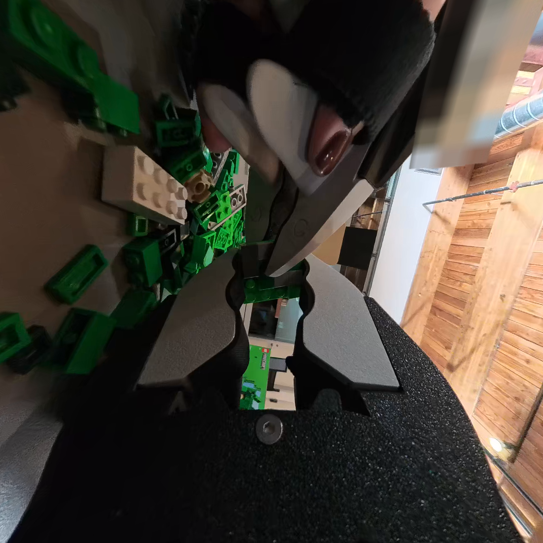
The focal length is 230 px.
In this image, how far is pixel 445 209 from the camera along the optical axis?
359.8 centimetres

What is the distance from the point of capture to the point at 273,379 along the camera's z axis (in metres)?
3.40

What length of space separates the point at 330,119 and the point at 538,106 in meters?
3.11

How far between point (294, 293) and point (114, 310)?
0.08 m

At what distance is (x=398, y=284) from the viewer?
3914 millimetres

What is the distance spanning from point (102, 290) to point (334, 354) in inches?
3.05

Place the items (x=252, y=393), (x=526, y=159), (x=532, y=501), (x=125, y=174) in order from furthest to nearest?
1. (x=526, y=159)
2. (x=532, y=501)
3. (x=252, y=393)
4. (x=125, y=174)

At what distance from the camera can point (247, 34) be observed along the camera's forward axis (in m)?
0.07

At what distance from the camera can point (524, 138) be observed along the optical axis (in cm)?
237.9

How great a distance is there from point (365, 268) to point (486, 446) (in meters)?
2.82

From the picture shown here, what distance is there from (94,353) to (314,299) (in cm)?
7.4

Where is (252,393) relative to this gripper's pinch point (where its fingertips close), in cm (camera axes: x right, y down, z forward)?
(-4.0, 26.9, 34.3)

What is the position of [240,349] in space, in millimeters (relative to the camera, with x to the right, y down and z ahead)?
(-10, 26, 75)

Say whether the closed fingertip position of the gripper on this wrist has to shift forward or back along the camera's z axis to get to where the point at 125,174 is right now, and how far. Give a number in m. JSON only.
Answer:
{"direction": "back", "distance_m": 0.079}

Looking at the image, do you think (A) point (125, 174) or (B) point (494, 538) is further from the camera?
(A) point (125, 174)

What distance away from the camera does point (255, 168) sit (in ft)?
0.31

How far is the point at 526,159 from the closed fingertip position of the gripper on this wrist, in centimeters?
359.2

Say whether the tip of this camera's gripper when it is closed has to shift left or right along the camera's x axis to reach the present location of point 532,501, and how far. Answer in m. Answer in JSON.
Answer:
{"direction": "right", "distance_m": 1.901}

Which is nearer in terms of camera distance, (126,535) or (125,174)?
(126,535)

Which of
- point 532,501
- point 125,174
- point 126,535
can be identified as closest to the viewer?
point 126,535

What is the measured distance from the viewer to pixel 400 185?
3.67 metres

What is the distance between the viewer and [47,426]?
6.3 cm

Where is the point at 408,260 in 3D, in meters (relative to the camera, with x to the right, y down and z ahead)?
(2.306, -0.192, 3.826)

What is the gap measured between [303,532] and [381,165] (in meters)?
0.10

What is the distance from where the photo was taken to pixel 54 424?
65mm

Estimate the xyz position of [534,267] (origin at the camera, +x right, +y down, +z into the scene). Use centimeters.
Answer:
(279.4, -3.8, 242.1)

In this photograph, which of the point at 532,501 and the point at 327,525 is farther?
the point at 532,501
